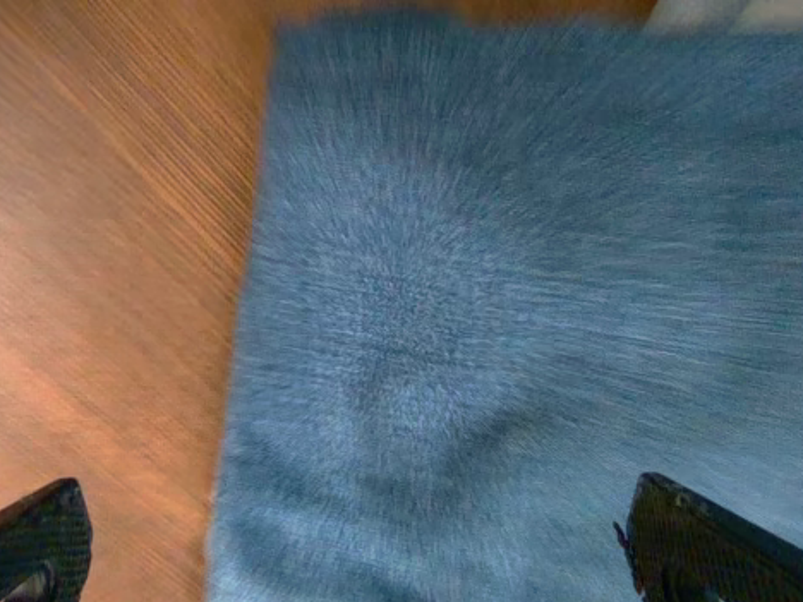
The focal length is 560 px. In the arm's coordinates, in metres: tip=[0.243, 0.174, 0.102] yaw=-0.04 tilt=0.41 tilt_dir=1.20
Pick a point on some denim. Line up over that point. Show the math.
Denim: at (577, 285)
Going straight down, the gripper lands at: (326, 408)
Offset right in the picture ~ 0.059 m
Offset up in the picture ~ 0.037 m
Picture right, in the arm's axes = (cos(yaw), sin(yaw)) = (cos(-0.04), sin(-0.04)) = (0.999, -0.040)
Picture up, in the arm's axes = (-sin(yaw), cos(yaw)) = (0.040, 0.999)
Move = offset right * picture right + offset up * picture up = 0.059 * (0.999, -0.040) + 0.037 * (0.040, 0.999) = (0.060, 0.035) m
Goal = tip + move = (0.243, 0.174) + (0.060, 0.035) = (0.303, 0.209) m
Length of the move = sqrt(0.060**2 + 0.035**2) = 0.069 m
Lined up before the move (within 0.02 m)? 0.069 >= 0.02, so no
